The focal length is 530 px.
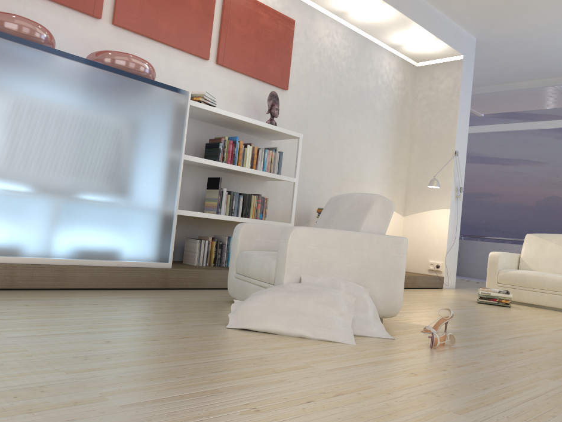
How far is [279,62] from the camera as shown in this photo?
575cm

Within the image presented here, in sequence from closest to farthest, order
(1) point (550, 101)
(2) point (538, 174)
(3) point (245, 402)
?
(3) point (245, 402) → (1) point (550, 101) → (2) point (538, 174)

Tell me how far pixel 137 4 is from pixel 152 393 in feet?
12.5

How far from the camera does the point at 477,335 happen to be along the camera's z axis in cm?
342

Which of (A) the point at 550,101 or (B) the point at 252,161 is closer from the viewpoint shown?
(B) the point at 252,161

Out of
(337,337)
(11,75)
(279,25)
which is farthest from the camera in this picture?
(279,25)

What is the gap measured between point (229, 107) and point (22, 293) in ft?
9.33

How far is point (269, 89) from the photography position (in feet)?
18.7

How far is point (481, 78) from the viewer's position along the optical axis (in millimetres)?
9326

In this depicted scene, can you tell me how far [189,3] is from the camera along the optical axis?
16.0ft

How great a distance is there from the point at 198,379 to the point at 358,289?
158 cm

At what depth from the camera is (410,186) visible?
25.3 ft

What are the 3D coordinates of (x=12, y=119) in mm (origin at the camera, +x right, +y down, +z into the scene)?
(-1653, -565, 3239)

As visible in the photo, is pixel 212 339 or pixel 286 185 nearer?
pixel 212 339

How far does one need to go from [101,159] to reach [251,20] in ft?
8.45

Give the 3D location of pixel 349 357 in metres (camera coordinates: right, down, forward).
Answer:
(0.31, 0.66, 2.39)

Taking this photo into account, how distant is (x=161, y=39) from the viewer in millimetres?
4694

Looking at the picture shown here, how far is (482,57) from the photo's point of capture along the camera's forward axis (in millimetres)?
8295

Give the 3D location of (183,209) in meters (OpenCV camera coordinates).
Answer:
(-0.92, -0.01, 4.98)

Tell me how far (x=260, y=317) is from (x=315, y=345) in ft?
1.15

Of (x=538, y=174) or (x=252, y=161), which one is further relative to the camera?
(x=538, y=174)

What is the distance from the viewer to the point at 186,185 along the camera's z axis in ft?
16.4

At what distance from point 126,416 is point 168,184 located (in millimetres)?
2806
